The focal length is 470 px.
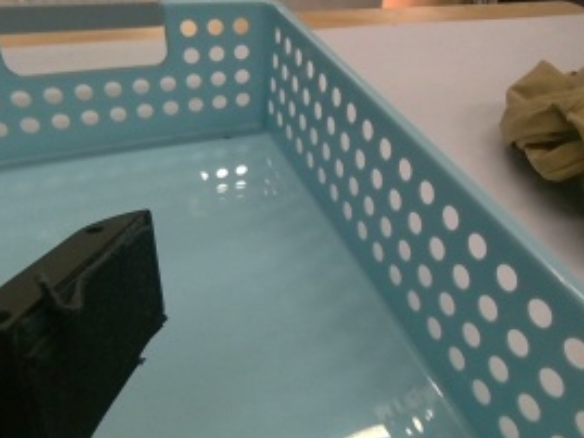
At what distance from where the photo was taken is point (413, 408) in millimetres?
183

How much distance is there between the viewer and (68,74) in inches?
10.47

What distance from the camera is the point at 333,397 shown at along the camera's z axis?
0.19m

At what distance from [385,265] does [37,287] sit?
0.537ft

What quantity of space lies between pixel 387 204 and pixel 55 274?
5.96 inches

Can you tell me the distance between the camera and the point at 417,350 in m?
0.20

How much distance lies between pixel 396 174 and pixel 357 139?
0.03 meters

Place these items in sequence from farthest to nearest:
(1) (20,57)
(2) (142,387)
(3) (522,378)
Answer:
(1) (20,57) → (2) (142,387) → (3) (522,378)

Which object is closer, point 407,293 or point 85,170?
point 407,293

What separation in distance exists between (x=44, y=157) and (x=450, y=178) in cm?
23.2

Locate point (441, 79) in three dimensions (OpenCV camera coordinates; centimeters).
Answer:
(13.6, -12.7, 41.3)

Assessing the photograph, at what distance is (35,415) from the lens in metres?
0.06

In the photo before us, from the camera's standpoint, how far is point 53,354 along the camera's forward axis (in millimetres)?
66

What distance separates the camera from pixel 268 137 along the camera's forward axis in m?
0.32

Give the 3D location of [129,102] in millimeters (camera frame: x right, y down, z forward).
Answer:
(-94, -68, 286)

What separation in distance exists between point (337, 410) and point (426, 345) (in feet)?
0.15

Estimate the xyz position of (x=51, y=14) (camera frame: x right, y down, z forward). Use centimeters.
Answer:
(-11.9, -10.2, 24.7)

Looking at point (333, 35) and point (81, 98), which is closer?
point (81, 98)

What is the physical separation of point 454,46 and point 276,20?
274 millimetres

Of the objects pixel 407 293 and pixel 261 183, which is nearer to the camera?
pixel 407 293

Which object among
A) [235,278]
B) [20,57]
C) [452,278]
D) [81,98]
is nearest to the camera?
[452,278]

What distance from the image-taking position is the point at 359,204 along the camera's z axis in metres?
0.22

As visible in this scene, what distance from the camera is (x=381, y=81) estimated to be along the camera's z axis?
0.40 m
